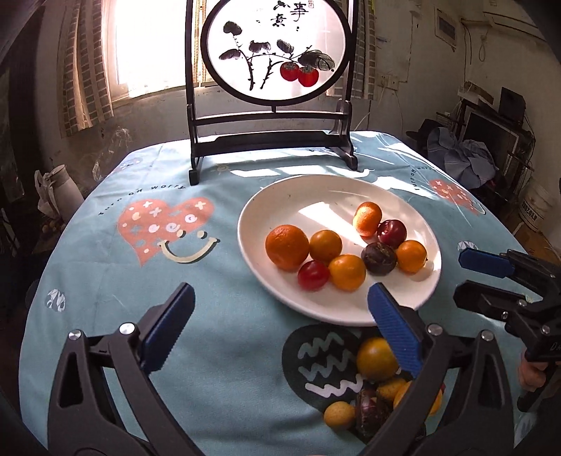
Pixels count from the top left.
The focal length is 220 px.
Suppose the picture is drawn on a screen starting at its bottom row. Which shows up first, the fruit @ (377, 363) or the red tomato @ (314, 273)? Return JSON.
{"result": "the fruit"}
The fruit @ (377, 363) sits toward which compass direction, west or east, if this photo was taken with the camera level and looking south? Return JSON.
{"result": "west"}
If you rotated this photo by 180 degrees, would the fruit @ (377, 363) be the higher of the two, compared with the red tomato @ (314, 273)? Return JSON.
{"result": "yes"}
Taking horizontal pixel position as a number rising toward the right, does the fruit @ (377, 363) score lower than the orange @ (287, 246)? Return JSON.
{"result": "no"}
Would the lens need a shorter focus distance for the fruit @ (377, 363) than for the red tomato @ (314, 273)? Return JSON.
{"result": "yes"}
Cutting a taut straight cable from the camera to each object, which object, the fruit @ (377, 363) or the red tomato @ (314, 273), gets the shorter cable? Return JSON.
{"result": "the fruit"}
